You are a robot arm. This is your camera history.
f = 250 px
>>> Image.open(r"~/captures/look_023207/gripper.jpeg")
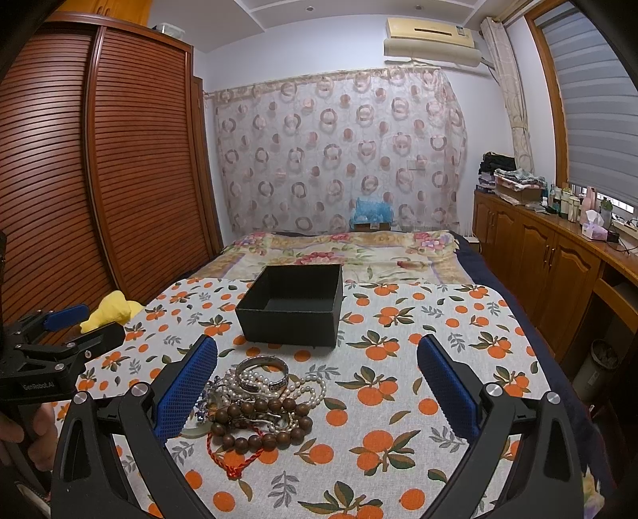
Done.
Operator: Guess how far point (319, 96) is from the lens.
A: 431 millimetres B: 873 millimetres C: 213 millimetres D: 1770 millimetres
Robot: D
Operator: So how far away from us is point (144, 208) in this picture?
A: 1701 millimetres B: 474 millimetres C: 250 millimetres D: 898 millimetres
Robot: D
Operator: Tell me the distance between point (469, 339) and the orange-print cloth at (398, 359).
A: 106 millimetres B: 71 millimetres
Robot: A
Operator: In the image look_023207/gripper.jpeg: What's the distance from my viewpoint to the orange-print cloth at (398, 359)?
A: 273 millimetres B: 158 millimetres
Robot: A
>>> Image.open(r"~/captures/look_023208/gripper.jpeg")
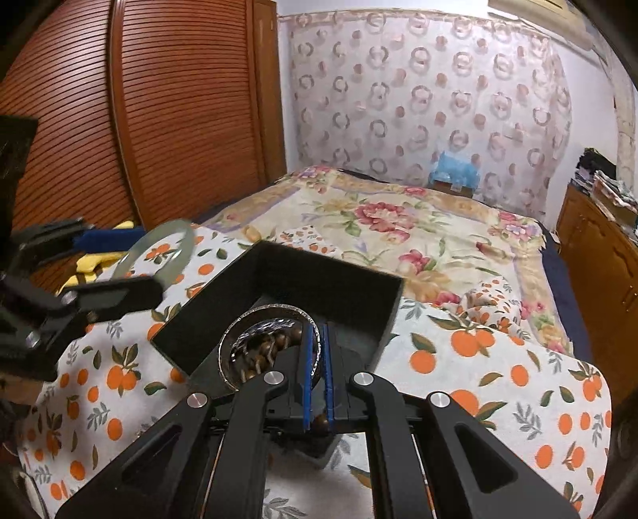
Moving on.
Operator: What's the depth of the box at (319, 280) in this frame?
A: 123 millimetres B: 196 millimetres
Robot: B
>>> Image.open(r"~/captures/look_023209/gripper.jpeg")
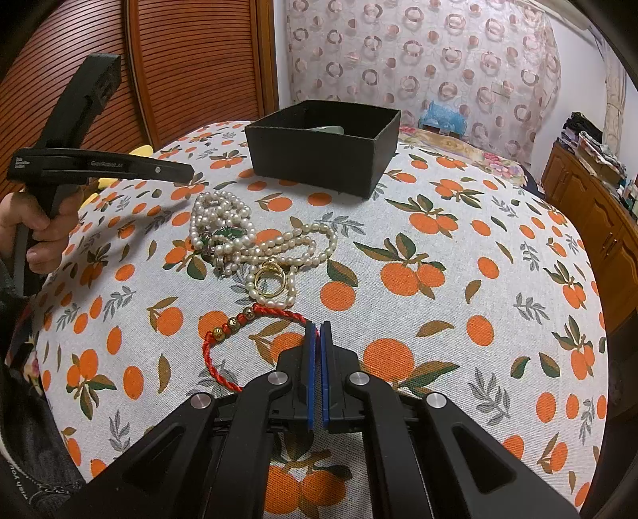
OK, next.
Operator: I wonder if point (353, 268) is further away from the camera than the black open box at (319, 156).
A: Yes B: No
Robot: B
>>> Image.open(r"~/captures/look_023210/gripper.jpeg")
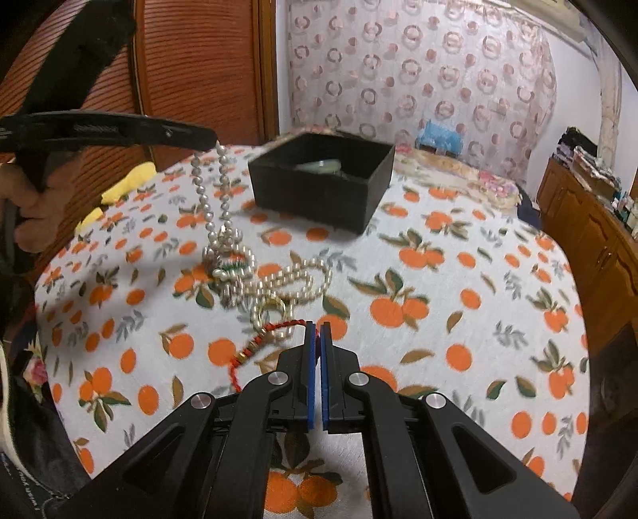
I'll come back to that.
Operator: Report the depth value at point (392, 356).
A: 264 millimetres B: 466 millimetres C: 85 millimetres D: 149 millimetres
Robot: D
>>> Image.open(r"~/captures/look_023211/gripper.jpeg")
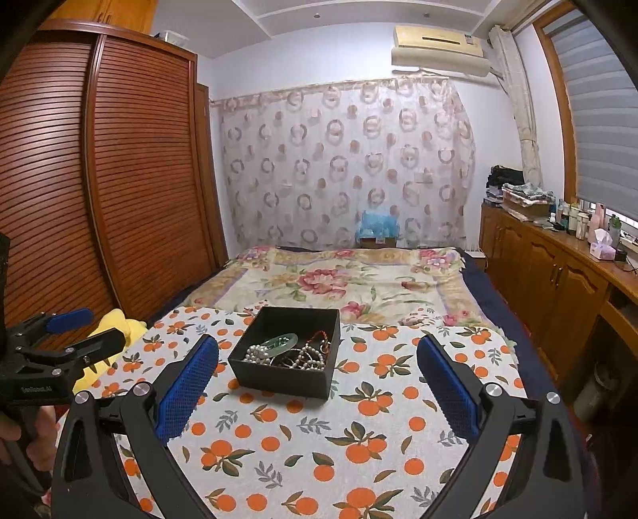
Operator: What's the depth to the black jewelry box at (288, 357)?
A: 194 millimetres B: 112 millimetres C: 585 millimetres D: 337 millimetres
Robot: D
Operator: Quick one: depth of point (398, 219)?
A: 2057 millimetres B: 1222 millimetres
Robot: A
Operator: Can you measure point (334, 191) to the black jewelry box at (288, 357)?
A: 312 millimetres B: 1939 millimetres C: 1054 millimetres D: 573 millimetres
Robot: B
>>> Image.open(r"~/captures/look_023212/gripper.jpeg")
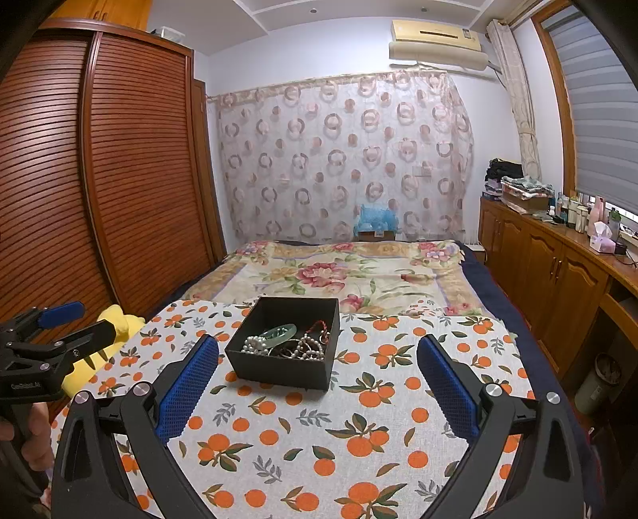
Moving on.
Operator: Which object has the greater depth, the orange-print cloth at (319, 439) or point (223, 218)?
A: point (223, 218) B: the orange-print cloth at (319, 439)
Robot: A
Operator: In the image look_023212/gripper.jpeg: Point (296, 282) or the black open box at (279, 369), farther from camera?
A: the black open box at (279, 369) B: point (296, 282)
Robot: B
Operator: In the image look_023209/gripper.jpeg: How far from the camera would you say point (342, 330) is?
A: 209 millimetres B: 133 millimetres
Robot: B
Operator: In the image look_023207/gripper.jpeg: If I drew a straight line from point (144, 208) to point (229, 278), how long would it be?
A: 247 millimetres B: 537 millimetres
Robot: B
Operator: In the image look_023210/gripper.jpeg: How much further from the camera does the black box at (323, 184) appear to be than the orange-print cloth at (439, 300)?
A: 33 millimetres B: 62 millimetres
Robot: A
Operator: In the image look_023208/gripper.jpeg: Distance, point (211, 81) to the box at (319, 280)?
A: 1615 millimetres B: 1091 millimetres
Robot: B
